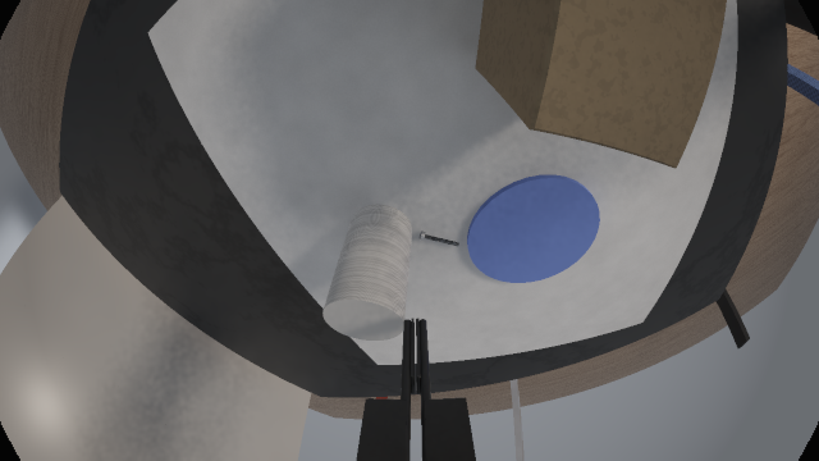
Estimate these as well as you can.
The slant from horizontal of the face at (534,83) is 89 deg.
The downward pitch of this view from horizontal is 48 deg.
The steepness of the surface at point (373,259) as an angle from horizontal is 90 deg.
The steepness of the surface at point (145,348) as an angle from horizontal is 90 deg.
